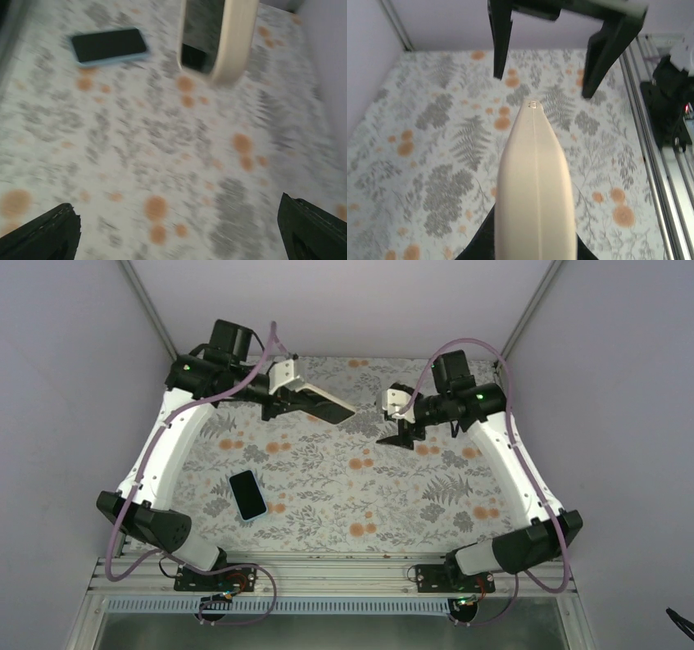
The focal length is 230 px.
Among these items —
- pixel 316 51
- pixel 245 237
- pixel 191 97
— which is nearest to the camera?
pixel 245 237

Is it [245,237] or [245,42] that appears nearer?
[245,42]

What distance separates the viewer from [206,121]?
0.476m

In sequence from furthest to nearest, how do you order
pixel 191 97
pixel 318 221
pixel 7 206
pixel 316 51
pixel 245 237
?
pixel 316 51 → pixel 191 97 → pixel 245 237 → pixel 7 206 → pixel 318 221

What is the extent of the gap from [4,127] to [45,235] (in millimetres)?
370

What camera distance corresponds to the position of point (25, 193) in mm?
340

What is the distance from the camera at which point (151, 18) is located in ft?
1.790

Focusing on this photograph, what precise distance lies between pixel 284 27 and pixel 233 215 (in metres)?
0.578

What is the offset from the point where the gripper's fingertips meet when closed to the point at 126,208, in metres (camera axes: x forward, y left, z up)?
(0.275, 0.079, -0.090)

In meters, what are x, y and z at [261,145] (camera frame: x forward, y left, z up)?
(0.492, -0.188, -0.033)

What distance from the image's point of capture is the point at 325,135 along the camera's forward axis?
1.835 feet

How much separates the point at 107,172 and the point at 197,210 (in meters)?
0.166

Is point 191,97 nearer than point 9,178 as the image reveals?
No

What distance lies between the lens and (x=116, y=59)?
461mm

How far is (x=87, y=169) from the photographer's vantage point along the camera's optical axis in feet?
1.236

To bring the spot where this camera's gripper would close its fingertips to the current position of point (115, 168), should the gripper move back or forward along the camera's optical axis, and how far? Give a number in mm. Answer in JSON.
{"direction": "forward", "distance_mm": 295}

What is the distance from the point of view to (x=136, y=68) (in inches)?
18.82

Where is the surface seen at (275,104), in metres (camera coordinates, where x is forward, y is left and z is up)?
(0.549, -0.243, 0.060)

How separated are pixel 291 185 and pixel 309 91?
0.275 metres

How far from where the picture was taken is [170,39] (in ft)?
1.757

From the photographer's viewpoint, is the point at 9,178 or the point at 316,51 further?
the point at 316,51

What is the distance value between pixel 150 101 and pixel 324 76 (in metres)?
0.493

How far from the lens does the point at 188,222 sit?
15.24 inches

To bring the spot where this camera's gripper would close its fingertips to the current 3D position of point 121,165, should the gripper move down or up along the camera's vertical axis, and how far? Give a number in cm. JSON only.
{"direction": "down", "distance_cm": 2.5}

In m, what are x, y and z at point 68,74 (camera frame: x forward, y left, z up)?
(0.432, 0.192, 0.101)

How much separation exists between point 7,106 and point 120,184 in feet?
0.731

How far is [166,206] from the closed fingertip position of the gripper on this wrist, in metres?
0.308
